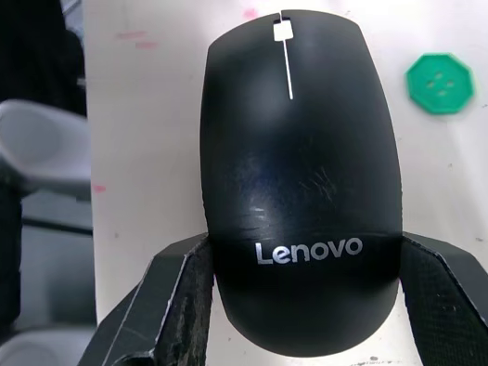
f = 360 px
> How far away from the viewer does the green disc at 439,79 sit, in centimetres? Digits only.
24.5
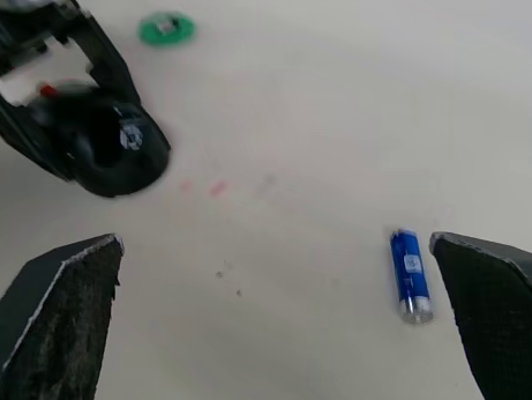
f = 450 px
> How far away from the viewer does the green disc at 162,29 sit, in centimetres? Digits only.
35.1
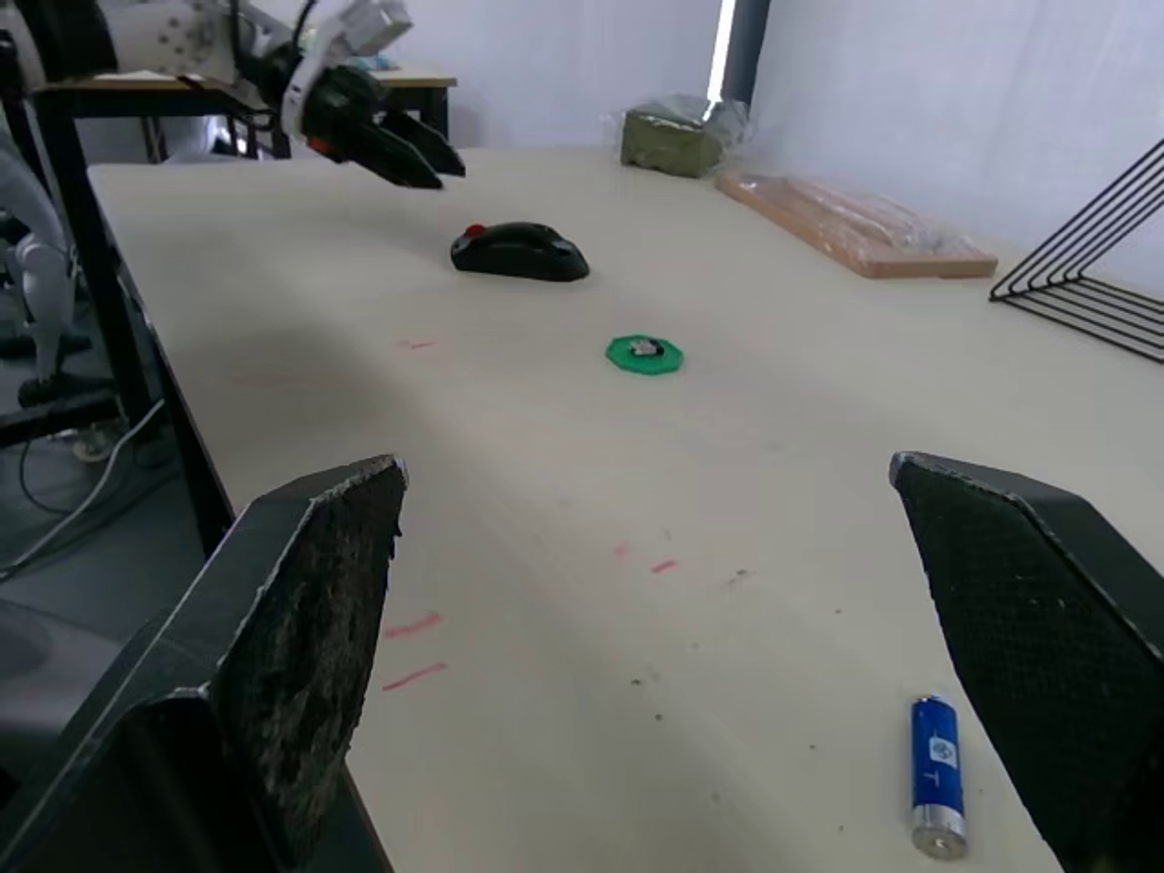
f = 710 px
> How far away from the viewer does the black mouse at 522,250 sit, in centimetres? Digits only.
52.5
